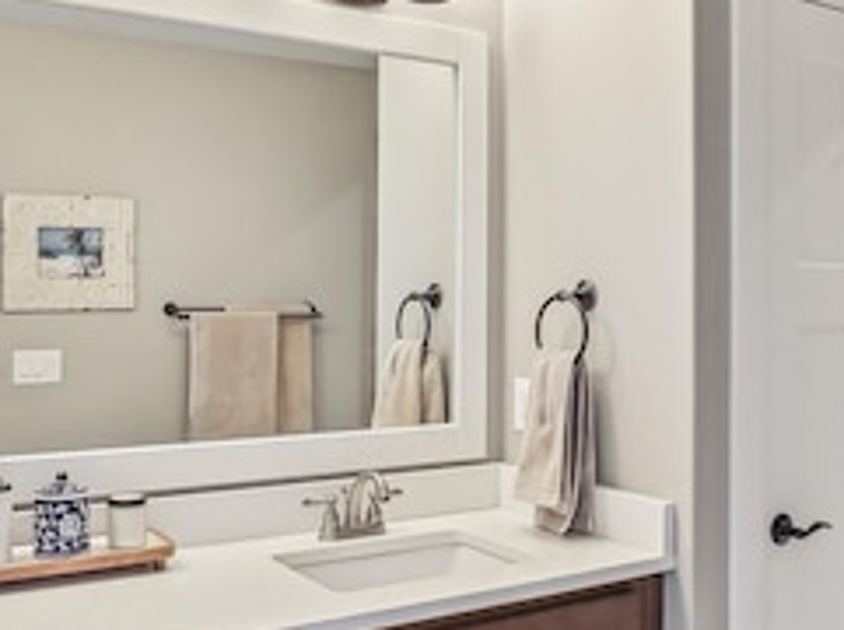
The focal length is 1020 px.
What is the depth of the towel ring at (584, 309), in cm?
229.5
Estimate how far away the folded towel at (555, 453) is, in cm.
220.9
